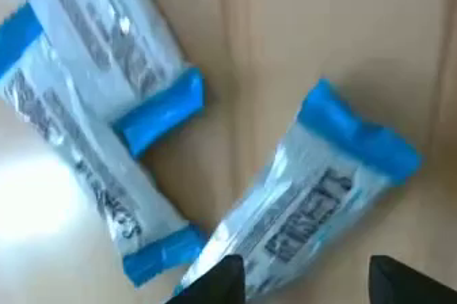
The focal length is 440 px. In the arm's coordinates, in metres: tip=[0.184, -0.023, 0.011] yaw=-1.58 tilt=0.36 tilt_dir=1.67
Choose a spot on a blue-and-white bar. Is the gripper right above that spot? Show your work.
Blue-and-white bar: at (313, 213)
Going straight down, the gripper lands at: (322, 248)
Error right in the picture ≈ -0.003 m
Error up in the picture ≈ 0.011 m
Picture right, in the arm's axes = (cos(yaw), sin(yaw)) = (cos(-1.58), sin(-1.58)) = (-0.009, -1.000)
Picture up, in the arm's axes = (-sin(yaw), cos(yaw)) = (1.000, -0.009)
Move = error right × picture right + error up × picture up = -0.003 × (-0.009, -1.000) + 0.011 × (1.000, -0.009) = (0.011, 0.003) m
Target = tip + move = (0.184, -0.023) + (0.011, 0.003) = (0.195, -0.020) m
Length of the move = √(0.011² + 0.003²) = 0.011 m
Lined up (within 0.02 m)? 0.011 < 0.02, so yes
